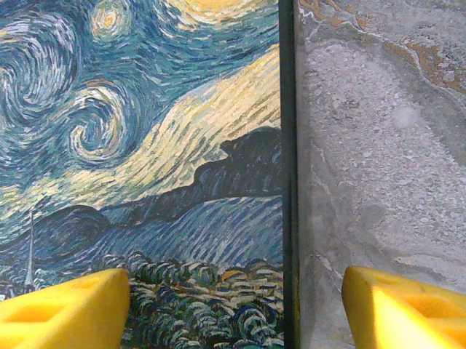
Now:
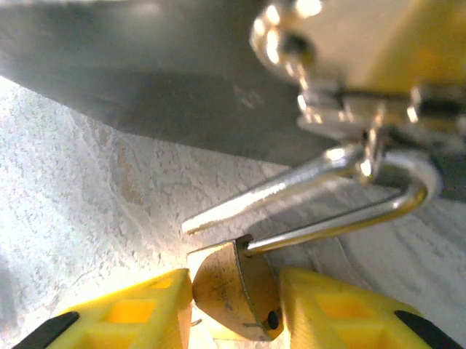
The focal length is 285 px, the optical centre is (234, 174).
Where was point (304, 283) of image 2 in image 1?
on the gripper
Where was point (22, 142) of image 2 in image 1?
out of view
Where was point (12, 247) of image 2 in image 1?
out of view
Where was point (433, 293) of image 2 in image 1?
out of view
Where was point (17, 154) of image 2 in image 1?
out of view
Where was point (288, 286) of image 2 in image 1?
on the gripper
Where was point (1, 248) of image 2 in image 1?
out of view
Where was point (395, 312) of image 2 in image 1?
on the gripper
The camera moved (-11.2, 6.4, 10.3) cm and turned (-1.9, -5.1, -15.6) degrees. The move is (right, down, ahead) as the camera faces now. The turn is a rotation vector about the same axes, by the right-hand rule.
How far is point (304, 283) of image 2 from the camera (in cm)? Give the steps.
Match in image 1: it moves with the camera, so can't triangulate
Depth by eye ≈ 7.9 cm
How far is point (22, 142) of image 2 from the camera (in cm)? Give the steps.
Match in image 1: out of view, so can't triangulate
Depth by eye ≈ 16.8 cm
